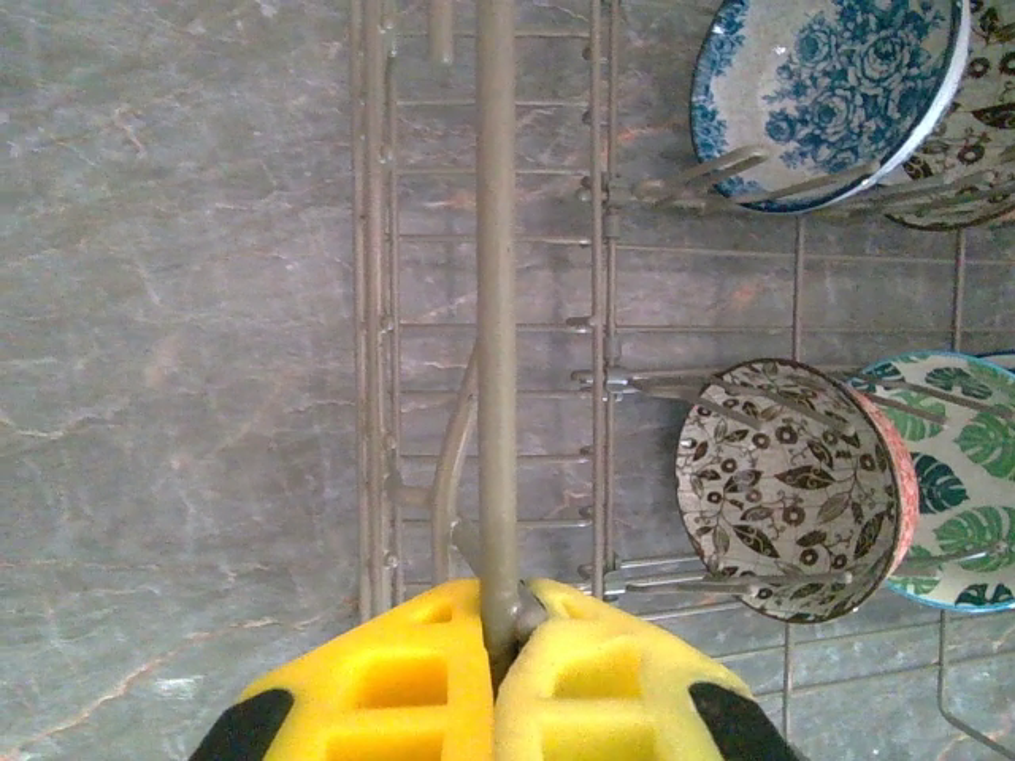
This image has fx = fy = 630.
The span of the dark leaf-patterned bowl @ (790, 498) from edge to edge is 103 millimeters.
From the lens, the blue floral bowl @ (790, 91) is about 303 millimeters away.
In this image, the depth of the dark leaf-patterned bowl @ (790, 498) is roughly 303 millimeters.
